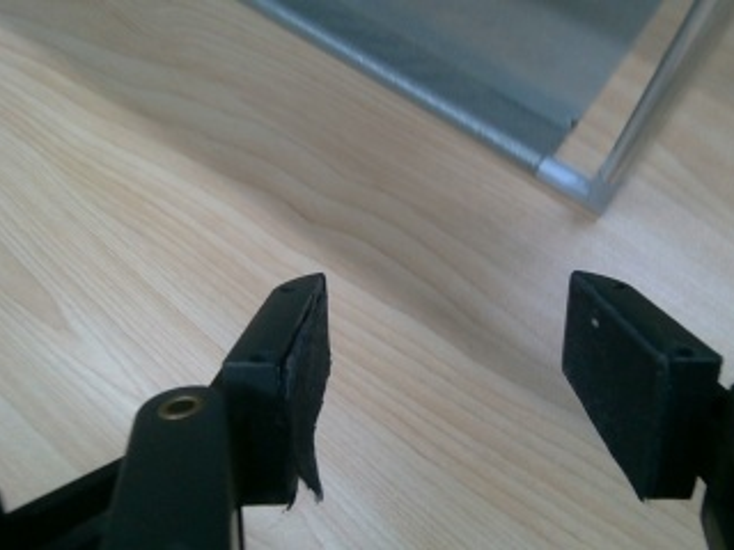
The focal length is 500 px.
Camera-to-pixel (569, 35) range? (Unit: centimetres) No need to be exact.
Its depth is about 24cm.
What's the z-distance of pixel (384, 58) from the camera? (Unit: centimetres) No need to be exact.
25cm.
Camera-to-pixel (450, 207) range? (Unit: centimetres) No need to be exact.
Pixel (450, 207) sits about 23cm away.
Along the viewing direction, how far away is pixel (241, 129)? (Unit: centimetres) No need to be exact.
About 26cm.
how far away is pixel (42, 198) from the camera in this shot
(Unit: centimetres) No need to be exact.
26cm from the camera.
